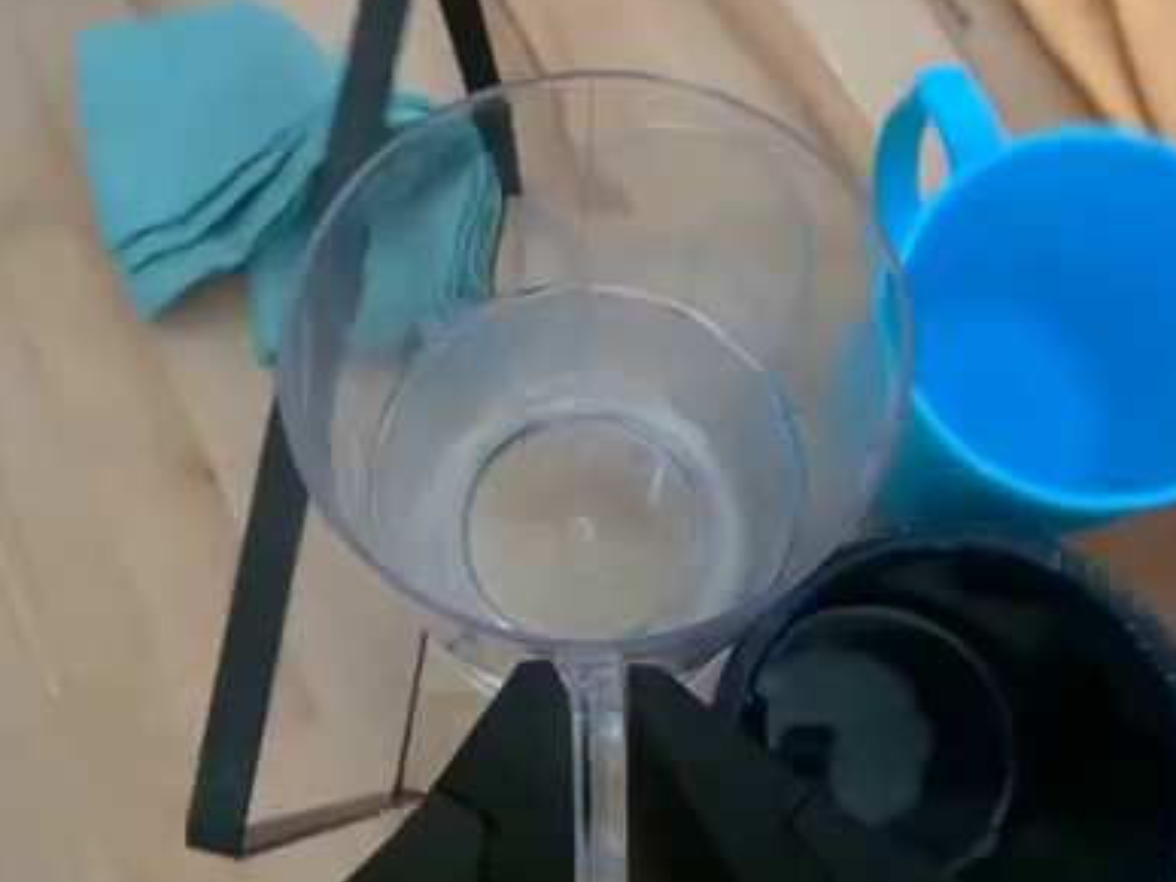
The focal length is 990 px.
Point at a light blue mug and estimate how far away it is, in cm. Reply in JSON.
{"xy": [1089, 317], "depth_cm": 24.0}
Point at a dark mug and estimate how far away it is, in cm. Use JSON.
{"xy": [967, 713], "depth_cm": 28.0}
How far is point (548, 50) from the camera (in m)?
0.387
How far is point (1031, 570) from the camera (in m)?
0.213
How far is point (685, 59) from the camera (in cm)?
38.0
